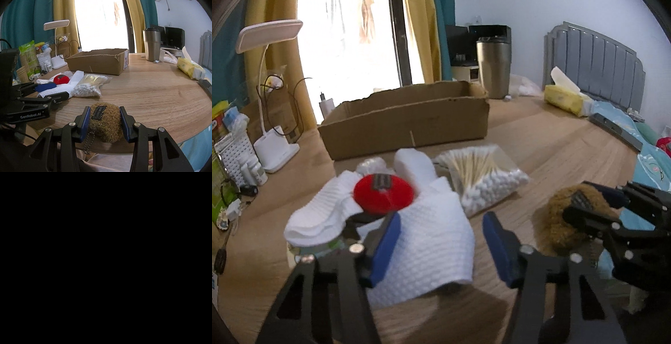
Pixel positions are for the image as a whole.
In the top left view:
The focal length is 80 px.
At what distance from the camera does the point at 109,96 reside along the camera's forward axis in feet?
0.611

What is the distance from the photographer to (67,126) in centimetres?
7.0

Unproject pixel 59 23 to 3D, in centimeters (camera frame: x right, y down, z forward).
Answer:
(-24.8, -34.3, 30.9)

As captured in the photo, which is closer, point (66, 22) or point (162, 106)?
point (162, 106)

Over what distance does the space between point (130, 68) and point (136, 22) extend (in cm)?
88.3

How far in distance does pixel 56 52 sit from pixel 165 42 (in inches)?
74.76

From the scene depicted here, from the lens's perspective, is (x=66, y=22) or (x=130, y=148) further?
(x=66, y=22)

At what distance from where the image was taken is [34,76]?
38.9cm

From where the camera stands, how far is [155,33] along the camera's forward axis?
0.880 feet

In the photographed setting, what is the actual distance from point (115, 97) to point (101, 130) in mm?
98

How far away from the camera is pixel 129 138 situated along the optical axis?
0.062 meters

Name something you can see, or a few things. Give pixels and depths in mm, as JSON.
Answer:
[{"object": "brown plush toy", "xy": [105, 123], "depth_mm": 95}]

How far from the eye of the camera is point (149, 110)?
13.5 cm

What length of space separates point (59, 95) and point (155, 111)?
182 millimetres

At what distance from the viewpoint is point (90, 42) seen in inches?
65.65

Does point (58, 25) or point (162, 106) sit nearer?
point (162, 106)

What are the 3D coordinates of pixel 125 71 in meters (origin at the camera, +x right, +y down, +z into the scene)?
(0.070, -0.052, 0.290)

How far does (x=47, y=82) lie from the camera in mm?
207
